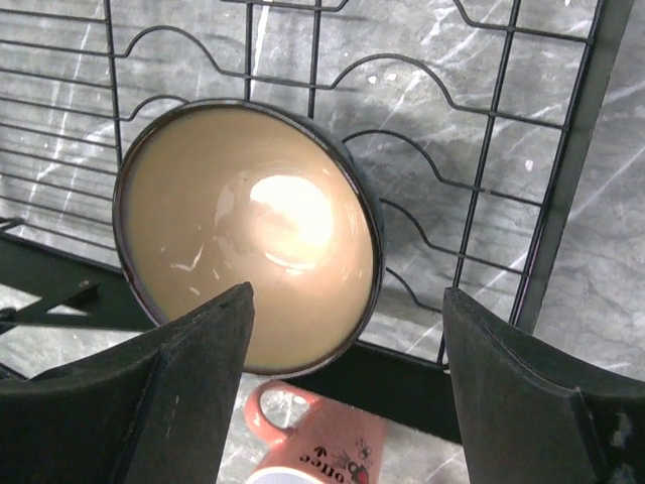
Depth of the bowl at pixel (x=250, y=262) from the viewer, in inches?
9.2 in

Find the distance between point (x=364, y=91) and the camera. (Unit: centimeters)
23.6 cm

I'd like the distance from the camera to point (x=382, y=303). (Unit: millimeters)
273 mm

